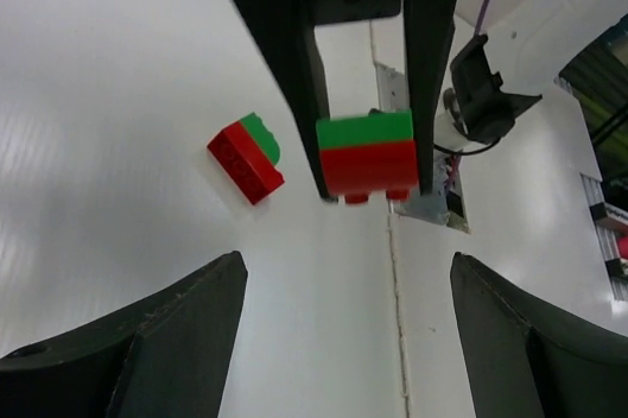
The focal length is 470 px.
**A list sorted from nearest to farthest from the camera puts the green brick near x=384, y=127 before the red lego near x=236, y=151. Is that order correct or wrong?**
correct

**To widen the gap between the green brick near x=384, y=127 and the red lego near x=236, y=151 by nudging only the red lego near x=236, y=151, which side of the red lego near x=236, y=151 do you touch, right or left, in the camera's view?**
right

**To widen the gap between the green brick near x=384, y=127 and the red lego near x=236, y=151 by moving only the red lego near x=236, y=151, should it be shoved left or right in the image?**
left

